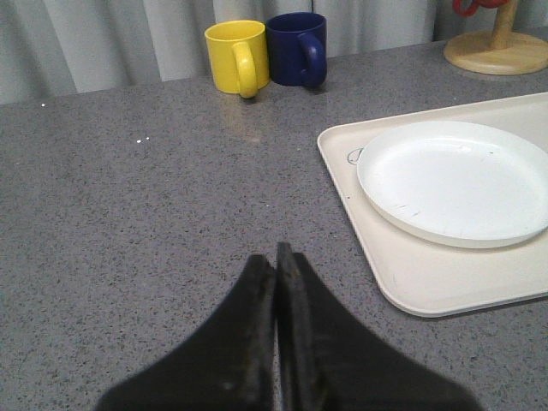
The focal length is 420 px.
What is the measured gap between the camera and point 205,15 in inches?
25.95

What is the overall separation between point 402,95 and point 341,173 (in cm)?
19.7

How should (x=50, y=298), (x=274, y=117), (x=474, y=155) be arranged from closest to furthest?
1. (x=50, y=298)
2. (x=474, y=155)
3. (x=274, y=117)

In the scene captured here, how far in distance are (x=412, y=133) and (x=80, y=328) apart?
0.379 meters

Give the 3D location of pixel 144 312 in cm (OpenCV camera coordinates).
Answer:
(-10.2, 9.9, 33.1)

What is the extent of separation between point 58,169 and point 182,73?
0.270 m

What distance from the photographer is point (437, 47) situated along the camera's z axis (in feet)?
2.261

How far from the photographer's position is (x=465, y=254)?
0.346 metres

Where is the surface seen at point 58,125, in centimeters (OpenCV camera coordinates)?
(-30.4, -8.6, 59.6)

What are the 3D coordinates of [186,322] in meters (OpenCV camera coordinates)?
(-0.067, 0.103, 0.320)

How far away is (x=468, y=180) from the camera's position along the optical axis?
415mm

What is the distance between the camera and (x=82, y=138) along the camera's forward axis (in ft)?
1.839

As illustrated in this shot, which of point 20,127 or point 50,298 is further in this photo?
point 20,127

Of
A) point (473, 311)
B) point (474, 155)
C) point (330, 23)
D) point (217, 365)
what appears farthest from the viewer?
point (330, 23)

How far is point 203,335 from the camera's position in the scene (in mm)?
77

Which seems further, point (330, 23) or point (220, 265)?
point (330, 23)

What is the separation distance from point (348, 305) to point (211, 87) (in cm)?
43.7

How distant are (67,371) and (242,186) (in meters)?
0.227

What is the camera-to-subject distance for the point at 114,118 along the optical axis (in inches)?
23.50

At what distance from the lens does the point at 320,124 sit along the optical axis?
0.533m

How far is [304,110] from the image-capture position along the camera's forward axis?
0.568m

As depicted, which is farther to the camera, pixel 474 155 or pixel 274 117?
pixel 274 117
